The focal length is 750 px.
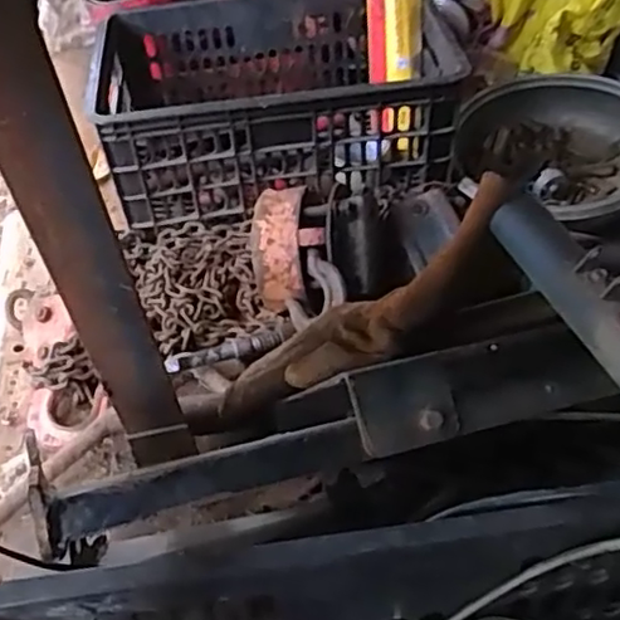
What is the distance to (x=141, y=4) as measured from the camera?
3.434 ft

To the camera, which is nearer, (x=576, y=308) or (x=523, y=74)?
(x=576, y=308)

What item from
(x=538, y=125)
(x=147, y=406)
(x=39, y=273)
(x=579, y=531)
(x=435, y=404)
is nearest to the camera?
(x=579, y=531)

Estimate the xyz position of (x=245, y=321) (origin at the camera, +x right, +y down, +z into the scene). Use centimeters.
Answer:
(-7.7, 1.4, 89.8)

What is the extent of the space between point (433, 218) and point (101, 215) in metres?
0.444

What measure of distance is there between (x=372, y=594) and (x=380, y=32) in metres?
0.830

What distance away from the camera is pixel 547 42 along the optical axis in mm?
1107

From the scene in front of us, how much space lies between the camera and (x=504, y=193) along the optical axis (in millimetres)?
565

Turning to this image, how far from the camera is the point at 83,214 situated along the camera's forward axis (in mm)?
467

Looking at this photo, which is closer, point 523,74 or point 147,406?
point 147,406

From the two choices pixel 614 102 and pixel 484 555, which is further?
pixel 614 102

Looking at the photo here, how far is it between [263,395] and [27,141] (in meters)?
0.300

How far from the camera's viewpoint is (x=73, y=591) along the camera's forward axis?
38.7cm

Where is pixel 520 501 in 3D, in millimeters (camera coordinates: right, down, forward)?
(115, 105, 408)

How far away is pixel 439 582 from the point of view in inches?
16.63

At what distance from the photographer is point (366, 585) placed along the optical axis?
410mm

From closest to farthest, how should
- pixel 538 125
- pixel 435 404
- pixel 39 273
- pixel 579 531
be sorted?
1. pixel 579 531
2. pixel 435 404
3. pixel 39 273
4. pixel 538 125

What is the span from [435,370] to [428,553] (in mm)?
154

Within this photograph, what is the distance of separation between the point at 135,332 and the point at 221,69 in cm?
67.8

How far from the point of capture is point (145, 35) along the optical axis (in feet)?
3.500

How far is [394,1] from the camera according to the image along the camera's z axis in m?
0.967

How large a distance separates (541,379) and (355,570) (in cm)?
22.5

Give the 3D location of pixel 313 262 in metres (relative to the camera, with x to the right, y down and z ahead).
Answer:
(0.004, -0.048, 0.751)
